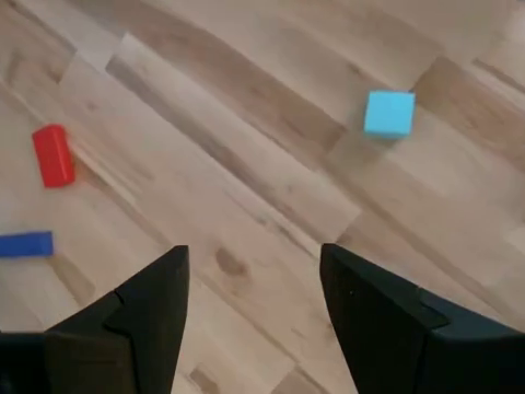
| forward distance from fingertips along the approach axis to the teal cube at (389, 113) | 160 millimetres. |
| Up/down (gripper camera) from the gripper axis to the teal cube at (389, 113) | Up. |
| the teal cube at (389, 113) L/R of the fingertips | Right. |
